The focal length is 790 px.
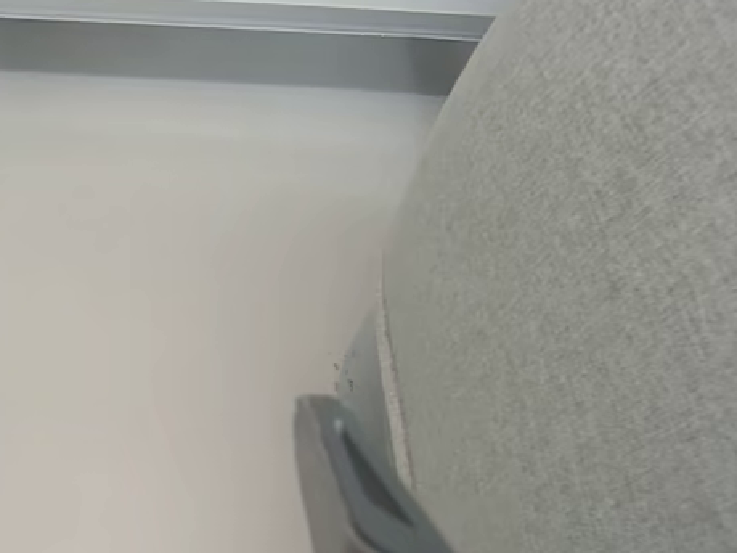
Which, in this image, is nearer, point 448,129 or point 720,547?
point 720,547

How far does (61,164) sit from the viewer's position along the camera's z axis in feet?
1.752

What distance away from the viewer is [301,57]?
0.664 meters

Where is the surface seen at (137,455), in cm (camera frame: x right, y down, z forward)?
(-12.3, 9.9, 41.7)

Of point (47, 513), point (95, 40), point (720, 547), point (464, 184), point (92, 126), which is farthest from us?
point (95, 40)

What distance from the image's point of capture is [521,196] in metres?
0.258

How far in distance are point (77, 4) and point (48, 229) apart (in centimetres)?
16.3

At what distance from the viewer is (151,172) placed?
21.65 inches

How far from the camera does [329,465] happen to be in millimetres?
95

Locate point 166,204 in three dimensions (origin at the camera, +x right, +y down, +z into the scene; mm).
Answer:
(-134, -51, 534)

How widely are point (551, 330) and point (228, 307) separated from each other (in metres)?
0.293

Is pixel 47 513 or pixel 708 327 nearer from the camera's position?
pixel 708 327

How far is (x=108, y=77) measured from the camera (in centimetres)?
60.0

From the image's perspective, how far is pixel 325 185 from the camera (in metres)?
0.580

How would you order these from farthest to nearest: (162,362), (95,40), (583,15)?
(95,40) → (162,362) → (583,15)

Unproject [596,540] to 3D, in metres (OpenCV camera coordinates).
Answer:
(0.051, 0.061, 0.201)

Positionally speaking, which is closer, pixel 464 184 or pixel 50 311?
pixel 464 184

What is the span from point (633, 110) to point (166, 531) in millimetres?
293

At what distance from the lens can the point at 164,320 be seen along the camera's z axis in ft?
1.565

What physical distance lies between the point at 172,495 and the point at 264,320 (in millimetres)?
132

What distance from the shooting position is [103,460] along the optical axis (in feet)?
1.345

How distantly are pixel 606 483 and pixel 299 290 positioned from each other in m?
0.333

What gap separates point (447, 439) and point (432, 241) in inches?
3.00
